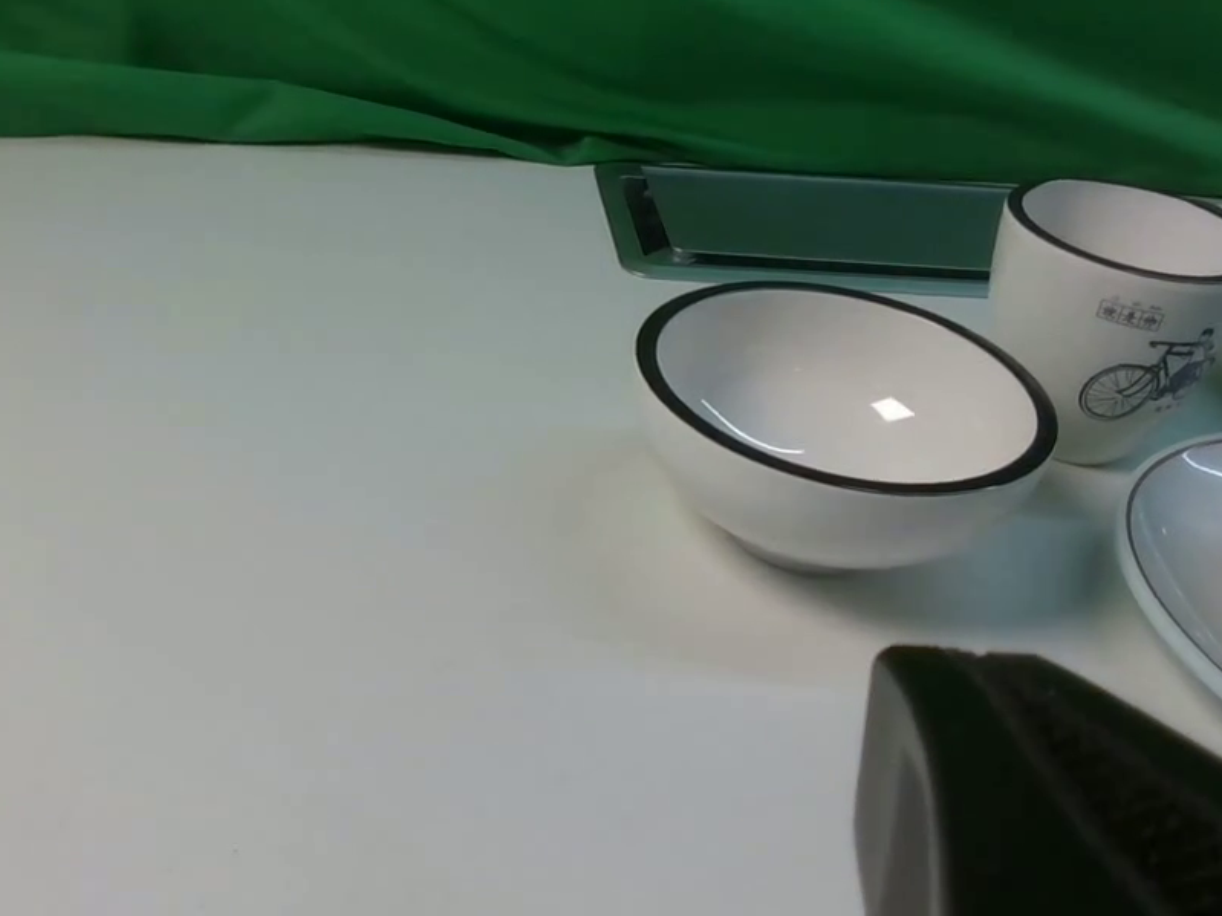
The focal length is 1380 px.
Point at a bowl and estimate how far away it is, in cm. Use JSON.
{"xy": [848, 421], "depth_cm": 40.8}
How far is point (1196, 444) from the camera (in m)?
0.425
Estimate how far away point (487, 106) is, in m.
0.645
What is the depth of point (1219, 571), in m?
0.388
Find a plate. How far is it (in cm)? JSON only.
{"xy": [1193, 554], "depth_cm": 39.1}
